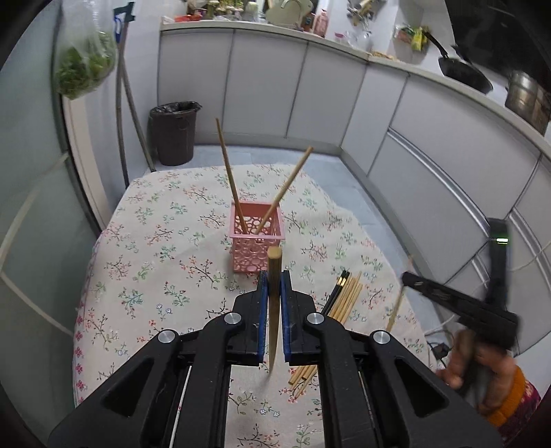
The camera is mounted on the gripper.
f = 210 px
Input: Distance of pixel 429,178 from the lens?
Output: Maybe 701 millimeters.
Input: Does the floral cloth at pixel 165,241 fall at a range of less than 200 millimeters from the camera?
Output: no
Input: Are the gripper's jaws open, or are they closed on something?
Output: Closed on a wooden utensil
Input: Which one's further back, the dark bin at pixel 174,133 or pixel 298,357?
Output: The dark bin at pixel 174,133, it's more distant.
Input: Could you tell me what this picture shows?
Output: A black gripper holds a wooden utensil over a table with a floral cloth, where more utensils lie beside a pink holder, with grey cabinets and a counter behind.
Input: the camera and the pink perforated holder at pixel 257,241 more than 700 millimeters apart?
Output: no
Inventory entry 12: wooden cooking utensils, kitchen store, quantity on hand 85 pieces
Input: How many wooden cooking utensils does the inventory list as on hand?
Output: 85 pieces
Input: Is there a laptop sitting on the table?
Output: No, there is no laptop on the table.
